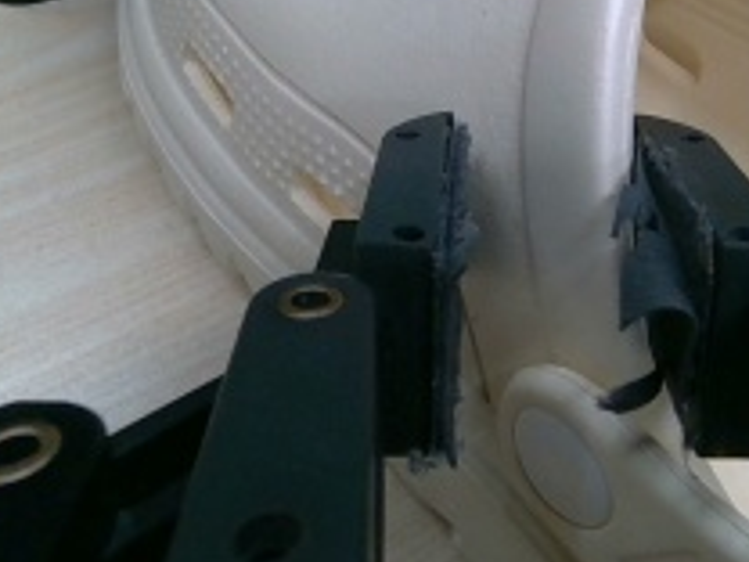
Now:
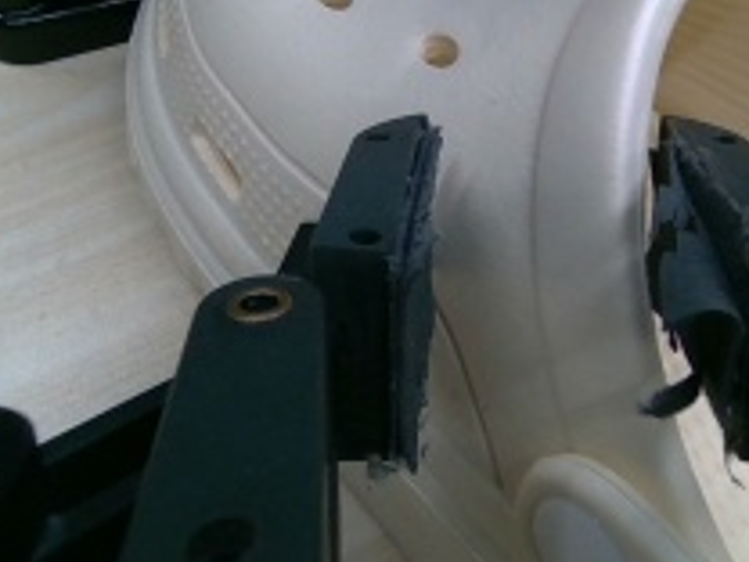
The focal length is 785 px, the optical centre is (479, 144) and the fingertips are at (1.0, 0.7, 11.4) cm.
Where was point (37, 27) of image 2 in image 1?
out of view
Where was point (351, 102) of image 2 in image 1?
[341, 17]
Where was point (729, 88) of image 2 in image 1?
[723, 11]
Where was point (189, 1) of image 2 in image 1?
out of view
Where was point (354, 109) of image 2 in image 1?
[345, 24]
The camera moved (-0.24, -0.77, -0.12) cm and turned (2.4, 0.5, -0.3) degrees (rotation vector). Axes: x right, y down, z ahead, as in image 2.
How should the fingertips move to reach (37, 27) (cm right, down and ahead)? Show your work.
Same point in image 1: out of view, so can't triangulate
Depth by eye ≈ 19.3 cm
Right of the camera = (x - centre x) · depth / focal length = (37 - 479) · 19.3 / 785 = -10.9 cm
Down from the camera = (y - centre y) · depth / focal length = (27 - 144) · 19.3 / 785 = -2.9 cm
Offset = (right, down, depth) - fingertips = (-10.9, -2.9, 19.3) - (1.0, 0.7, 11.4) = (-11.9, -3.6, 7.9) cm
If I closed now, would that point be between the fingertips? no
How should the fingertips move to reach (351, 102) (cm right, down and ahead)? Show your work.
Same point in image 1: (341, 17)
Lens distortion: small
Corrected for the turn = (341, 17) rotated by (-2.4, -0.5, 0.3) degrees = (335, 50)
Disparity in y = 50 - 102 = -52 px
Pixels from centre = 50 - 144 = -94 px
Depth = (focal length · move down - pixels from centre · move ahead) / disparity = (785 · (-0.77) - (-94) · (-0.12)) / (-52) = (-604.45 - 11.28) / (-52) = -615.73 / (-52) = 11.8 cm
Right of the camera = (x - centre x) · depth / focal length = (351 - 479) · 11.8 / 785 = -1.9 cm
Down from the camera = (y - centre y) · depth / focal length = (102 - 144) · 11.8 / 785 = -0.6 cm
Offset = (right, down, depth) - fingertips = (-1.9, -0.6, 11.8) - (1.0, 0.7, 11.4) = (-2.9, -1.3, 0.4) cm
If I closed now, would that point be between the fingertips? maybe
